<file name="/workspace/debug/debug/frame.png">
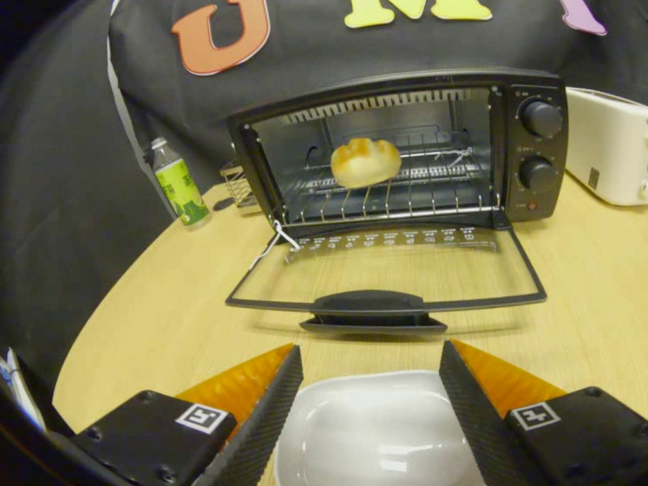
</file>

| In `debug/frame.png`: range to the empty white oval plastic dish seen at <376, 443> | 136 mm |
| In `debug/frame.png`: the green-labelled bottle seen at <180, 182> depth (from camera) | 448 mm |
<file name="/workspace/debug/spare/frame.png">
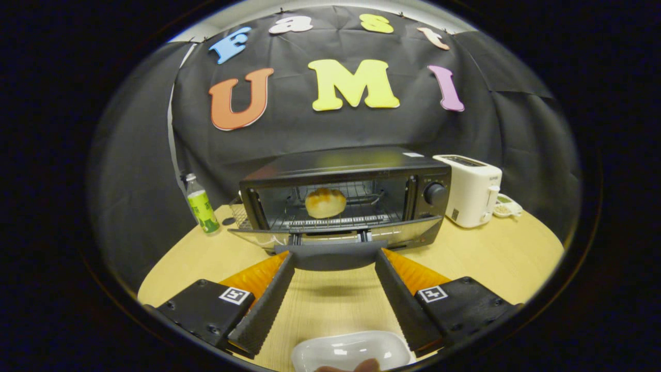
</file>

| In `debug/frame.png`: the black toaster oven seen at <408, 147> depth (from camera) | 420 mm |
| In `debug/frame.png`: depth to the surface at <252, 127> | 263 mm |
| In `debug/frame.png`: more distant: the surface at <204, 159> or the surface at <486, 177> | the surface at <204, 159> |
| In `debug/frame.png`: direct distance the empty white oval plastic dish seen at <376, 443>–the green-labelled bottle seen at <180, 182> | 500 mm |
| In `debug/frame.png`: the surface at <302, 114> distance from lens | 246 mm |
